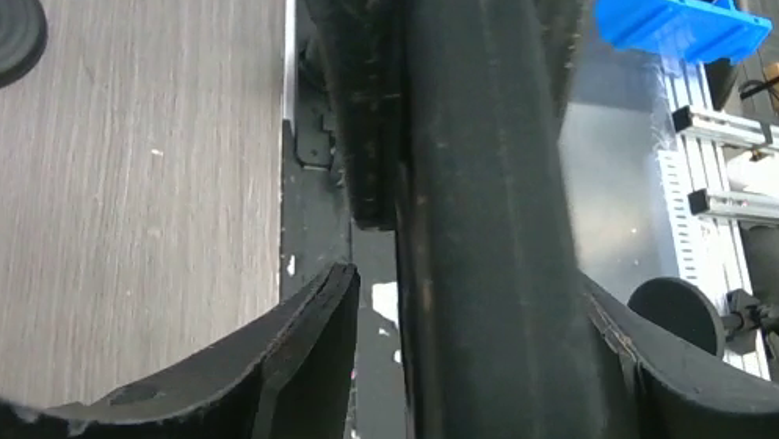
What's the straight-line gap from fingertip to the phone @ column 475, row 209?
approx. 0.10 m
